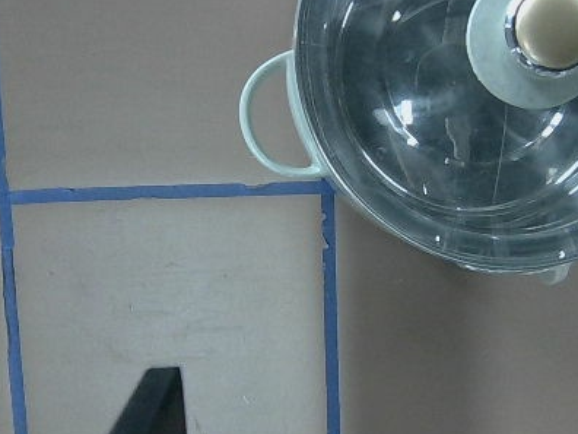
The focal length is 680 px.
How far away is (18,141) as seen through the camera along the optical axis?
0.510m

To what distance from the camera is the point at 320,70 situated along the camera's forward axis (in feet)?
1.226

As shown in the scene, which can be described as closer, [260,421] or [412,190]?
[412,190]

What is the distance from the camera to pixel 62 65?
1.650 feet

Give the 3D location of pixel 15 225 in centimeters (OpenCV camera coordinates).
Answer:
(-20.0, 0.6, 51.7)

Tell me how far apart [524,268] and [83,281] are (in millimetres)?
321

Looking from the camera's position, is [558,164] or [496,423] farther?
[496,423]

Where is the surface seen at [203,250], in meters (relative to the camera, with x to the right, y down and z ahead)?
(-0.063, 0.025, 0.513)

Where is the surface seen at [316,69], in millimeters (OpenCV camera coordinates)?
(15, -80, 371)

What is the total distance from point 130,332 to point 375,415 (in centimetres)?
19.6

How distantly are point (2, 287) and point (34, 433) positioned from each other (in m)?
0.114

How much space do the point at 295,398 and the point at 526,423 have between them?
0.179 meters

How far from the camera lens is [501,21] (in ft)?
1.025

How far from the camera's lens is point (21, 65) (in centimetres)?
50.4

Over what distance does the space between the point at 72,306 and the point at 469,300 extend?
29.7 centimetres

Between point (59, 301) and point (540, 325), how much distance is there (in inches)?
14.27

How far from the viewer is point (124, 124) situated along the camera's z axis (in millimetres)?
506

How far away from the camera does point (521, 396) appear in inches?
20.22

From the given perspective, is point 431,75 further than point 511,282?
No

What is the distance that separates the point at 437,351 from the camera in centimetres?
51.3

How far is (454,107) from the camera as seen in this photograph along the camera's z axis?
44.8 centimetres
